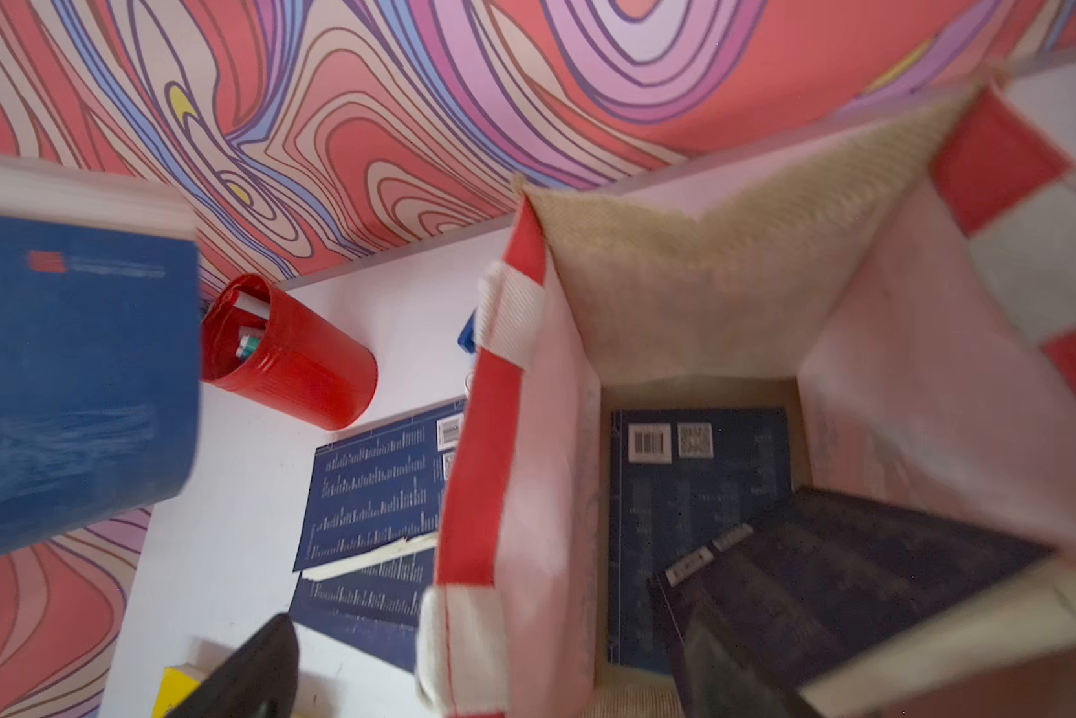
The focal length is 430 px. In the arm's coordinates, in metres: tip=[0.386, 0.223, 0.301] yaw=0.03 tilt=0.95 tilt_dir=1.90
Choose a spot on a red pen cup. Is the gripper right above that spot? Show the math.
Red pen cup: at (310, 373)
Spot straight below the gripper: (634, 610)
Error right in the picture ≈ -0.287 m
Error up in the picture ≈ 0.203 m
Picture right, in the arm's axes = (cos(yaw), sin(yaw)) = (cos(0.03), sin(0.03)) = (1.000, 0.030)
Picture up, in the arm's axes = (-sin(yaw), cos(yaw)) = (-0.030, 1.000)
Move = error right × picture right + error up × picture up = -0.287 × (1.000, 0.030) + 0.203 × (-0.030, 1.000) = (-0.293, 0.194) m
Goal = tip + move = (0.386, 0.223) + (-0.293, 0.194) = (0.093, 0.417) m
Distance to move = √((-0.293)² + 0.194²) = 0.351 m
Lined up (within 0.02 m)? 0.351 ≥ 0.02, so no
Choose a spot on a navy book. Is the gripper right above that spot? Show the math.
Navy book: at (836, 570)
Spot straight below the gripper: (634, 610)
Error right in the picture ≈ 0.104 m
Error up in the picture ≈ 0.019 m
Picture right, in the arm's axes = (cos(yaw), sin(yaw)) = (cos(0.03), sin(0.03)) = (1.000, 0.030)
Picture up, in the arm's axes = (-sin(yaw), cos(yaw)) = (-0.030, 1.000)
Move = error right × picture right + error up × picture up = 0.104 × (1.000, 0.030) + 0.019 × (-0.030, 1.000) = (0.103, 0.022) m
Goal = tip + move = (0.386, 0.223) + (0.103, 0.022) = (0.489, 0.245) m
Distance to move = √(0.103² + 0.022²) = 0.105 m
Lined up (within 0.02 m)? 0.105 ≥ 0.02, so no
